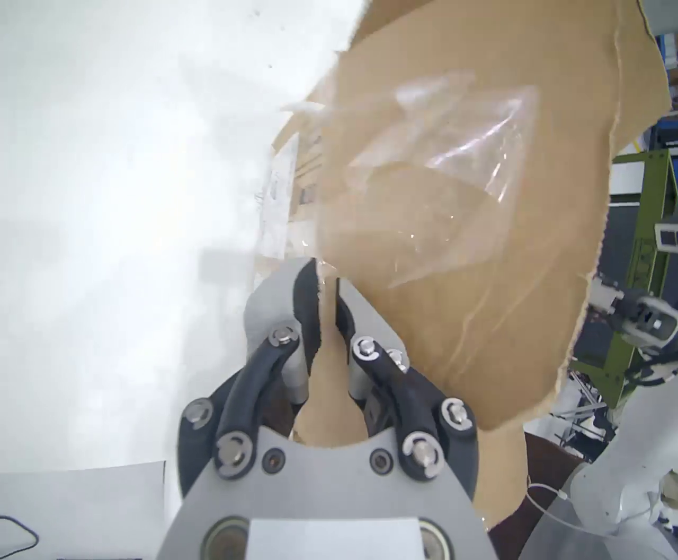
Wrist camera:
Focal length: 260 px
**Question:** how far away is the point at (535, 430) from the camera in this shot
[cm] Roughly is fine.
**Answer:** 227

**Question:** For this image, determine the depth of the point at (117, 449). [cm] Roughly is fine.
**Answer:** 25

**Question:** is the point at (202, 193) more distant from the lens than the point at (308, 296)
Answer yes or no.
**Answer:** yes

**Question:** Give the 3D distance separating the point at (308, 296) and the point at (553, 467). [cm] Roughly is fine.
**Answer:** 95

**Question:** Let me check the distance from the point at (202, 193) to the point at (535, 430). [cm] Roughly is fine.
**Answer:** 327

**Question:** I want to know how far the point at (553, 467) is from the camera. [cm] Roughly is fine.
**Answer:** 63

